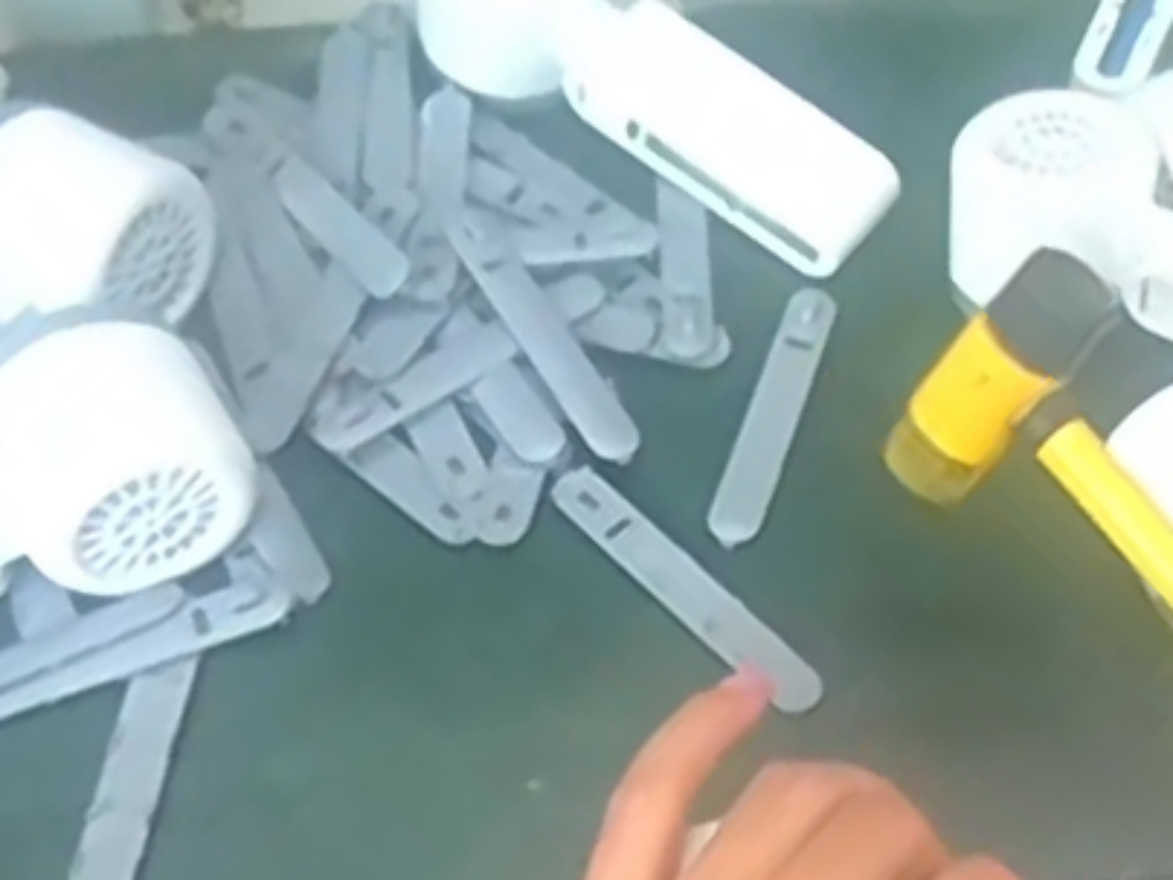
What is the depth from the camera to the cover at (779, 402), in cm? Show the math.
Opposite edges: (824, 290), (726, 548)
Real size across the line of sight ≈ 8.0 cm
Apparent size = √((824 − 726)² + (548 − 290)²) = 276 px
Focal length ≈ 1620 px
Depth = focal length × real size / apparent size = 1620 × 8.0 / 276 = 47.0 cm
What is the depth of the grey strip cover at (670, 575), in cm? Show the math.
Opposite edges: (560, 476), (814, 707)
Real size across the line of sight ≈ 9.2 cm
Apparent size = √((814 − 560)² + (707 − 476)²) = 343 px
Depth = focal length × real size / apparent size = 1620 × 9.2 / 343 = 43.5 cm
